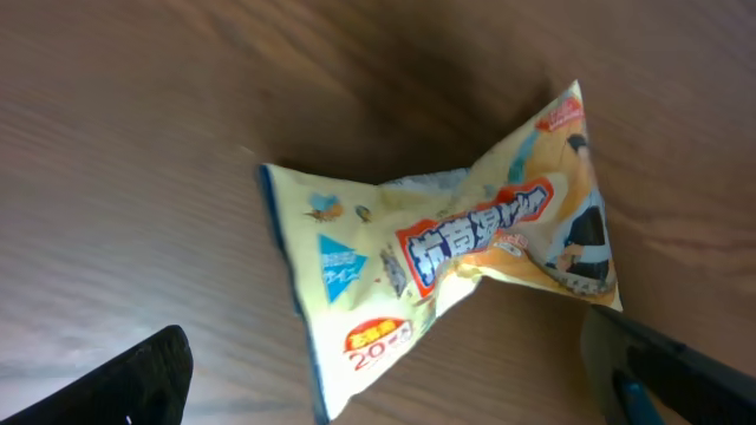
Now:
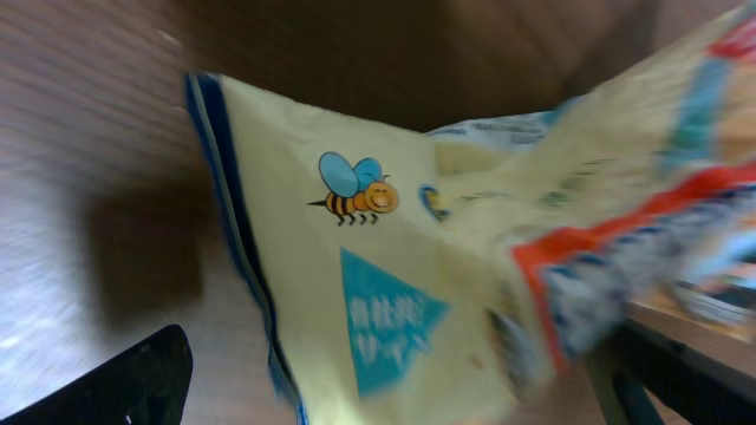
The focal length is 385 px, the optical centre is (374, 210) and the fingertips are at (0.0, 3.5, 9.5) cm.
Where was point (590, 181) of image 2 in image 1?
[457, 200]
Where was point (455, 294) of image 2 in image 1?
[370, 252]
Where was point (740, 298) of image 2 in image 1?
[583, 270]
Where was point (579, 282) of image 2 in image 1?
[424, 241]
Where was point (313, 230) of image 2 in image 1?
[306, 225]
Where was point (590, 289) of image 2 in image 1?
[428, 244]
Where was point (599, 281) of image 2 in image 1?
[432, 240]
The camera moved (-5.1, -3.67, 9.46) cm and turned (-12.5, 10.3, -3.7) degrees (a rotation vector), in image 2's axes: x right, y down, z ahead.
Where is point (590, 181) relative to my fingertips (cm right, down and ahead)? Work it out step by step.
Match in image 1: (457, 200)
Lens distortion: small
Without the rotation = (457, 200) rotated by (12.5, -10.3, 3.7) degrees = (391, 118)
Disparity in x = 391 − 590 = -199 px
Pixels from centre = 391 − 374 = 17 px
Depth = (focal length × move right − pixels from centre × move ahead) / disparity = (385 × (-5.1) − 17 × 9.46) / (-199) = (-1963.5 − 160.82) / (-199) = -2124.32 / (-199) = 10.7 cm
Right of the camera = (x − centre x) × depth / focal length = (590 − 374) × 10.7 / 385 = 6.0 cm
Down from the camera = (y − centre y) × depth / focal length = (181 − 210) × 10.7 / 385 = -0.8 cm
Offset = (right, down, depth) − fingertips = (6.0, -0.8, 10.7) − (0.0, 3.5, 9.5) = (6.0, -4.3, 1.2) cm
If I closed now, would that point be between the fingertips? no
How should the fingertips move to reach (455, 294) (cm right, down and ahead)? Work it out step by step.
Match in image 1: (370, 252)
Lens distortion: small
Without the rotation = (370, 252) rotated by (12.5, -10.3, 3.7) degrees = (300, 165)
Disparity in x = 300 − 455 = -155 px
Pixels from centre = 300 − 374 = -74 px
Depth = (focal length × move right − pixels from centre × move ahead) / disparity = (385 × (-5.1) − (-74) × 9.46) / (-155) = (-1963.5 − (-700.04)) / (-155) = -1263.46 / (-155) = 8.2 cm
Right of the camera = (x − centre x) × depth / focal length = (455 − 374) × 8.2 / 385 = 1.7 cm
Down from the camera = (y − centre y) × depth / focal length = (294 − 210) × 8.2 / 385 = 1.8 cm
Offset = (right, down, depth) − fingertips = (1.7, 1.8, 8.2) − (0.0, 3.5, 9.5) = (1.7, -1.7, -1.3) cm
If I closed now, would that point be between the fingertips? no
